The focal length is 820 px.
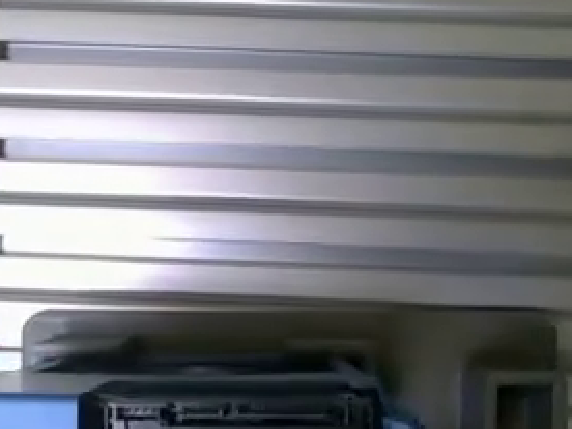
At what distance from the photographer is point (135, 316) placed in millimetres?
332

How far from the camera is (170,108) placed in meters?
0.345

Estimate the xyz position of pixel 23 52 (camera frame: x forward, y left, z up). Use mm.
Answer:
(349, 110, 67)

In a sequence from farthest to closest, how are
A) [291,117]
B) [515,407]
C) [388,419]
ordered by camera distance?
[291,117]
[515,407]
[388,419]

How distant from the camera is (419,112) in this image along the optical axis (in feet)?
1.136

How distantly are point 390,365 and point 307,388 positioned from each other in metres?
0.147

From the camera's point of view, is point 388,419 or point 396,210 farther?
point 396,210

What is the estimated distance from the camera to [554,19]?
0.351 m

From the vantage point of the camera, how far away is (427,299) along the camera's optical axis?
34.0 cm

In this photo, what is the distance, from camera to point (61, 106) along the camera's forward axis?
1.133ft

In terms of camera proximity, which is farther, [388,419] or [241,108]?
[241,108]

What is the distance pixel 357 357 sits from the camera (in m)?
0.334

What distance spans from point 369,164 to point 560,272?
3.57 inches

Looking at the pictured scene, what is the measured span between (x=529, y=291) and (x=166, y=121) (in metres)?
0.166

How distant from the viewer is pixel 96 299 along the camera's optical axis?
13.25 inches

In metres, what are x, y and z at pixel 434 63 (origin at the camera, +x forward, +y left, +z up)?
(0.348, -0.061, 0.061)

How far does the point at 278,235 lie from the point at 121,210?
6.6 cm
